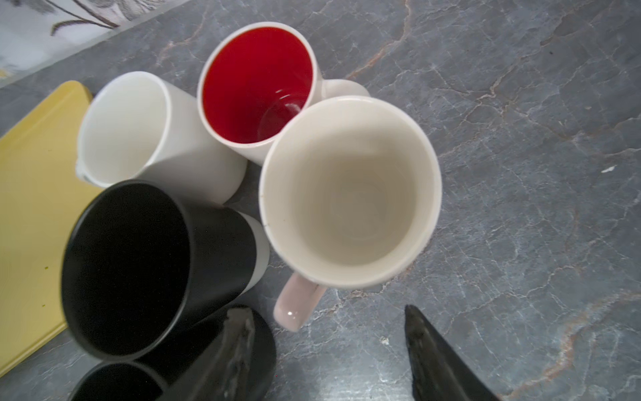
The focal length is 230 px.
The gripper's vertical error to the red-lined mug at (261, 81), expressed in its own frame, is 8 centimeters up.
The red-lined mug at (261, 81) lies at roughly 19 centimeters from the camera.
The red-lined mug at (261, 81) is positioned to the gripper's left.
The TCP must translate sideways to align with the black mug at (150, 295), by 12 centimeters to the left.
